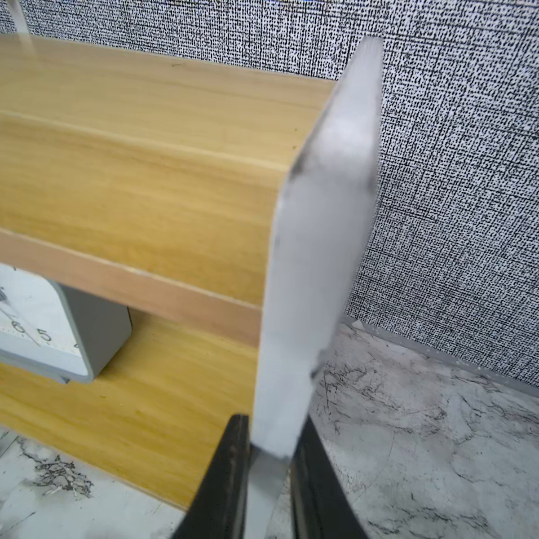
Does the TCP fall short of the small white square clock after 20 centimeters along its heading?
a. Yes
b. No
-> b
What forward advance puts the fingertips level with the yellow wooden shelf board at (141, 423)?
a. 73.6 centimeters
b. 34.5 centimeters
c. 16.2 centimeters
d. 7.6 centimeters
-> d
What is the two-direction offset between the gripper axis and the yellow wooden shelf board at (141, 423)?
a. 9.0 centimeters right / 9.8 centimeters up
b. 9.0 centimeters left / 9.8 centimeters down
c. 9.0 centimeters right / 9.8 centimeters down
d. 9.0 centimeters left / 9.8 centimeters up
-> b
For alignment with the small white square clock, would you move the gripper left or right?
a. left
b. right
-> a
